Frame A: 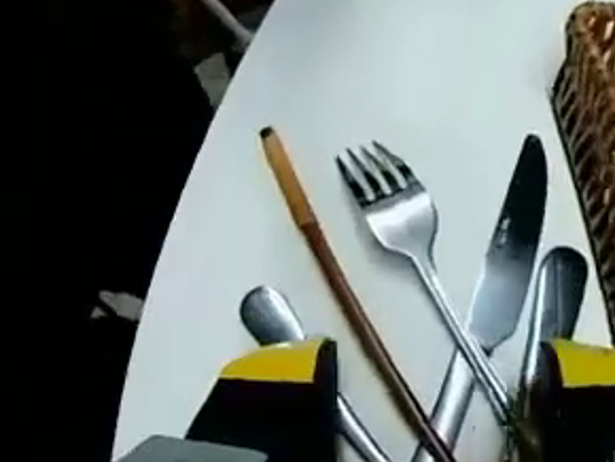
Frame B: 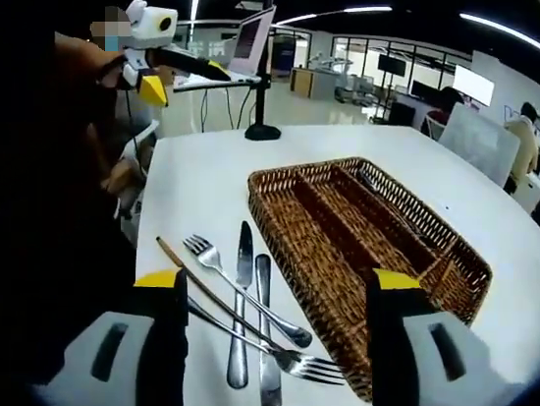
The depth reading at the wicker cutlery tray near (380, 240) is 278 millimetres.
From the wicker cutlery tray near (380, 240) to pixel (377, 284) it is 214 millimetres.
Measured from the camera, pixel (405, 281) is 90 millimetres away.
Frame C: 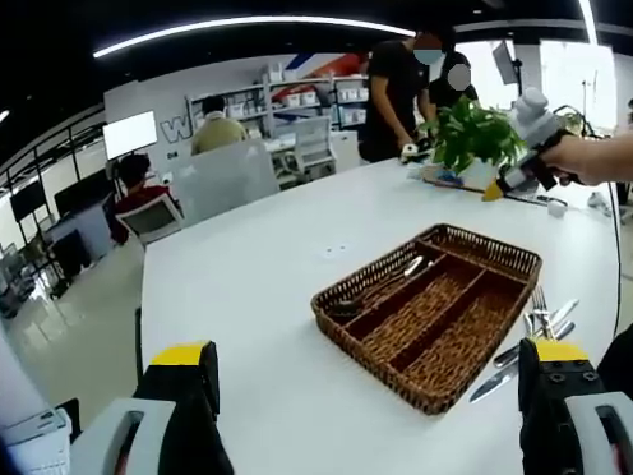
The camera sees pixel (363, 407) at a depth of 275 millimetres.
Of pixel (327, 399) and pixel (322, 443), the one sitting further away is pixel (327, 399).
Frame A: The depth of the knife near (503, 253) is 163 millimetres.
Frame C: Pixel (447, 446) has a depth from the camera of 195 millimetres.
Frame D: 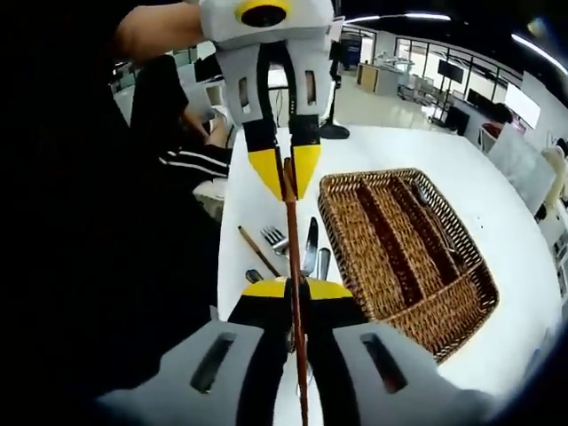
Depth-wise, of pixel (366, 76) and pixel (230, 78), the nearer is pixel (230, 78).
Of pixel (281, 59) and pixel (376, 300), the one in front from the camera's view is pixel (281, 59).
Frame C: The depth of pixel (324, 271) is 564 millimetres.
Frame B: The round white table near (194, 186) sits 365 millimetres from the camera.
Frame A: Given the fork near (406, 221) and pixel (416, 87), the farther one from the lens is pixel (416, 87).
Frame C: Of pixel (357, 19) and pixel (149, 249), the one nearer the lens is pixel (149, 249).
